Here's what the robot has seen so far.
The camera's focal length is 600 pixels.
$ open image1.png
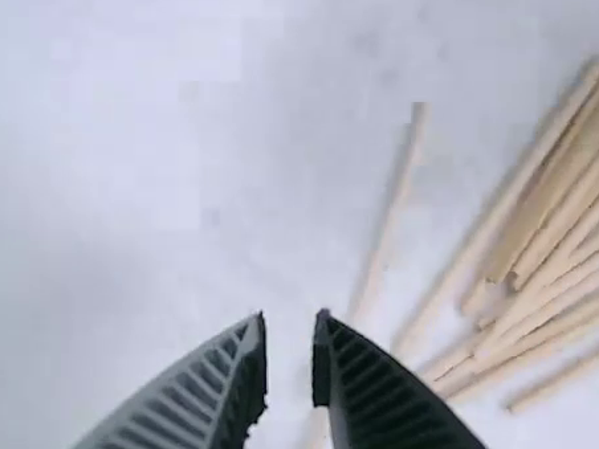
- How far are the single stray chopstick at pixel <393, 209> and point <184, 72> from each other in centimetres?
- Straight line: 10.7cm.
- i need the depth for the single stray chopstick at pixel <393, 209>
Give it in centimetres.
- Roughly 24.8cm.
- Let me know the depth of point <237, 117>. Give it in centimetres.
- Around 25.6cm.
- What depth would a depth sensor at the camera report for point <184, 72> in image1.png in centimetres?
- Depth: 25.9cm.
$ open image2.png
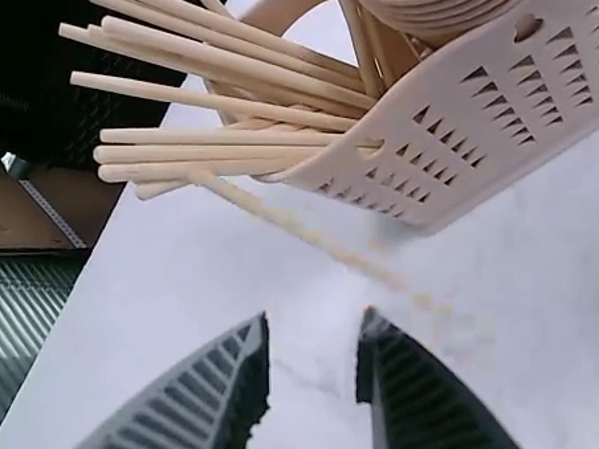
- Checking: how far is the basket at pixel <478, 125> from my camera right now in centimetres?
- It's roughly 25.5cm from the lens.
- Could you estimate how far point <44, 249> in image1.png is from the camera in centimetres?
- Roughly 27.8cm.
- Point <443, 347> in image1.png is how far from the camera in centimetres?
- I'd estimate 25.0cm.
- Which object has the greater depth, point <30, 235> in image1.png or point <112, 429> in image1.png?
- Point <30, 235> in image1.png is farther.
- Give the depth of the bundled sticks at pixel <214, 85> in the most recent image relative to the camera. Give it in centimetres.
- Estimated at 23.5cm.
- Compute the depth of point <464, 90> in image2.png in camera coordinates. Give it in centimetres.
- Roughly 22.5cm.
